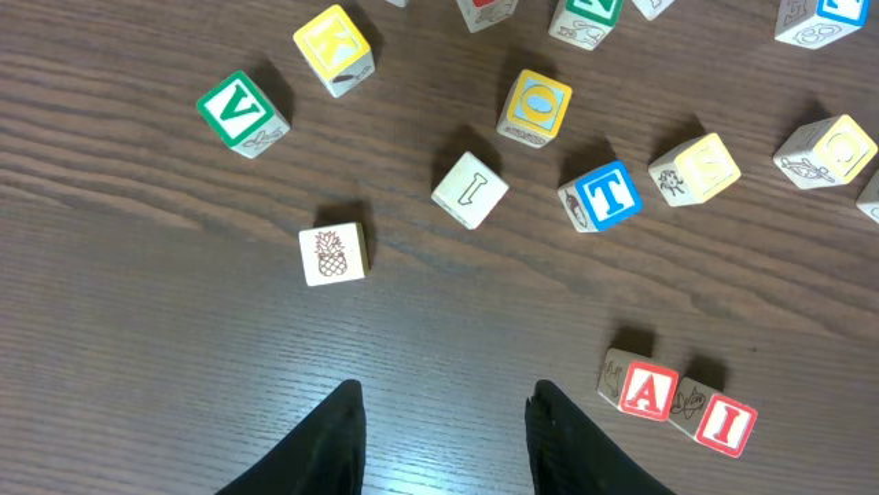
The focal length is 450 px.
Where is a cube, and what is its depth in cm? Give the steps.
Position in the image: (236, 109)
Edge pixels: (220, 135), (265, 97)
Apparent span = sqrt((265 - 220)^2 + (135 - 97)^2) = 59 px
Physical span ≈ 3.0 cm
Depth = focal length * physical span / apparent span = 450 * 3.0 / 59 = 22.9 cm
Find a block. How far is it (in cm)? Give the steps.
Position in the image: (331, 41)
Edge pixels: (312, 68), (360, 33)
Apparent span = sqrt((360 - 312)^2 + (68 - 33)^2) = 59 px
Physical span ≈ 3.1 cm
Depth = focal length * physical span / apparent span = 450 * 3.1 / 59 = 23.6 cm
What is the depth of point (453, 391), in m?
0.271
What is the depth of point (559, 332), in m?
0.274
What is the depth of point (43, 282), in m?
0.253
